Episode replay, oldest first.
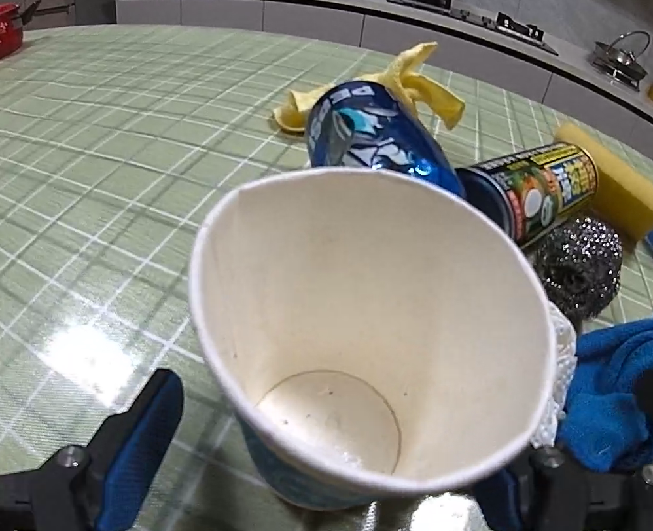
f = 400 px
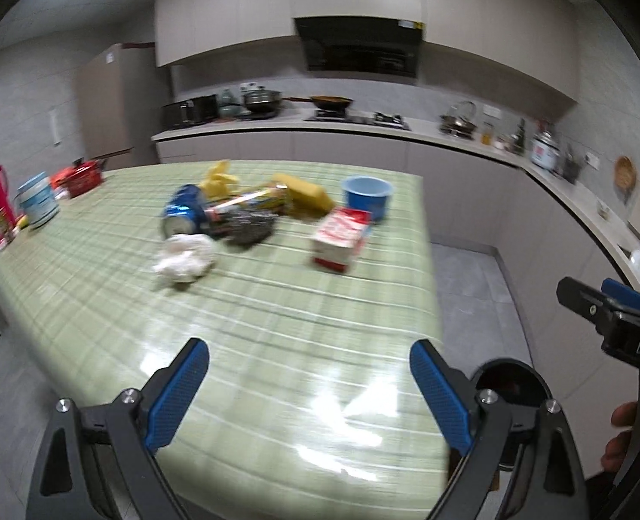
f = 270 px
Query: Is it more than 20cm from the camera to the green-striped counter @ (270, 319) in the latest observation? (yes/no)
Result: yes
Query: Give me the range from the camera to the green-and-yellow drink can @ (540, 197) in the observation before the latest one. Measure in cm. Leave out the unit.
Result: 18
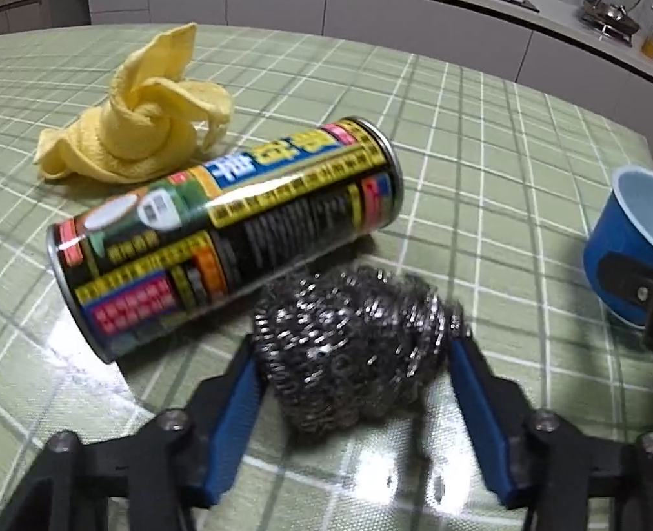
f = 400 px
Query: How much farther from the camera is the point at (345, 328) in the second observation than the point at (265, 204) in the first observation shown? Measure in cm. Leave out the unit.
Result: 15
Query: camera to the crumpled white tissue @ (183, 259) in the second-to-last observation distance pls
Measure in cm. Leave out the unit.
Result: 28
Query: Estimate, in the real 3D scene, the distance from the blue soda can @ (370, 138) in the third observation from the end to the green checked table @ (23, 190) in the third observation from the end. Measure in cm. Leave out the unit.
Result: 22
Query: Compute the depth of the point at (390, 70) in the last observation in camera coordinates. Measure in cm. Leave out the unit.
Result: 32
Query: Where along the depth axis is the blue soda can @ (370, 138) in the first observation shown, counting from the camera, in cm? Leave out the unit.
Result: 16
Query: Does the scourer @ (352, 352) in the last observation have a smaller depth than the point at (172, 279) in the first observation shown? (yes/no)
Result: yes
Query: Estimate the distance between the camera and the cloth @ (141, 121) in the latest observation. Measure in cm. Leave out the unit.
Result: 17
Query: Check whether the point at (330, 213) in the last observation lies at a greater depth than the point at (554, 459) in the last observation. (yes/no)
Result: yes
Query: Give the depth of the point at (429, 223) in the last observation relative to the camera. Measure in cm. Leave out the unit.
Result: 20
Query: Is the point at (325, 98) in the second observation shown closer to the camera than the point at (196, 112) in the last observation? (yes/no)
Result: no
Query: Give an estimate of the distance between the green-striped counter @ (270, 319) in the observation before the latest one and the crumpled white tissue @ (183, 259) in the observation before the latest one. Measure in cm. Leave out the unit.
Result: 13
